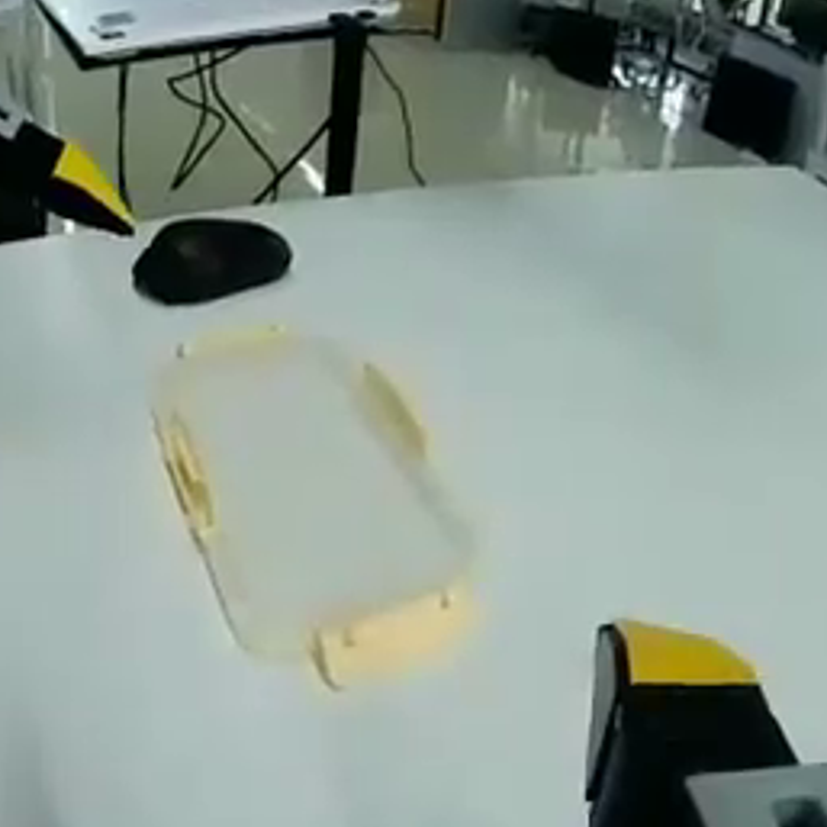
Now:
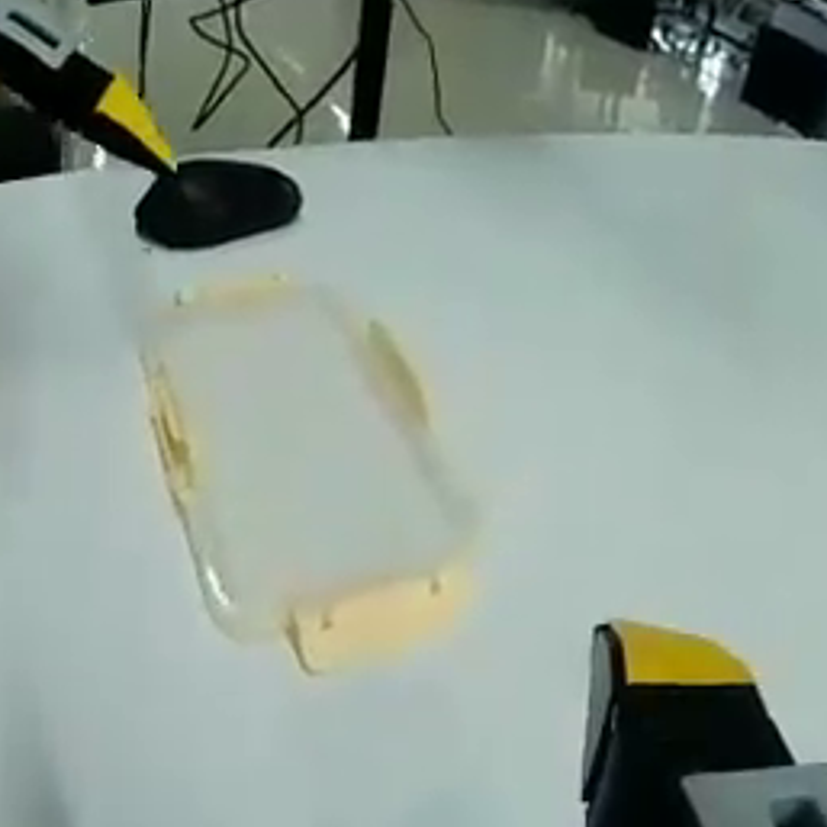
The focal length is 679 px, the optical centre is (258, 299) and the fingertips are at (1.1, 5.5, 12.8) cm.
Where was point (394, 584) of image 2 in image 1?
[408, 603]
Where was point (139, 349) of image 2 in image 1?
[148, 400]
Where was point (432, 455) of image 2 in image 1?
[430, 484]
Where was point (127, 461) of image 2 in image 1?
[140, 506]
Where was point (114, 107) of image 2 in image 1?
[74, 173]
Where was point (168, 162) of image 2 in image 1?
[137, 224]
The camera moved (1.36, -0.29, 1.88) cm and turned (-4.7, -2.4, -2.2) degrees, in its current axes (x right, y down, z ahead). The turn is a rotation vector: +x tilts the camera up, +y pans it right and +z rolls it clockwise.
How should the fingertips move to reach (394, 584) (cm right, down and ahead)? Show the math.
Same point in image 1: (408, 603)
Lens distortion: too large to triangulate
Depth by eye ≈ 22.5 cm
Right of the camera ≈ 4.9 cm
Down from the camera ≈ 10.2 cm
Offset = (right, down, depth) − fingertips = (4.9, 10.2, 22.5) − (1.1, 5.5, 12.8) = (3.8, 4.7, 9.7) cm
Between the fingers? no
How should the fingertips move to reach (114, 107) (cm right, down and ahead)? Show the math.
Same point in image 1: (74, 173)
Lens distortion: small
Corrected for the turn = (74, 173) rotated by (4.7, 2.4, 2.2) degrees = (107, 109)
Shift in x = 107 − 114 = -7 px, too small to triangulate
Depth by eye ≈ 27.2 cm
Right of the camera ≈ -6.0 cm
Down from the camera ≈ -8.0 cm
Offset = (right, down, depth) − fingertips = (-6.0, -8.0, 27.2) − (1.1, 5.5, 12.8) = (-7.1, -13.5, 14.4) cm
Between the fingers? no
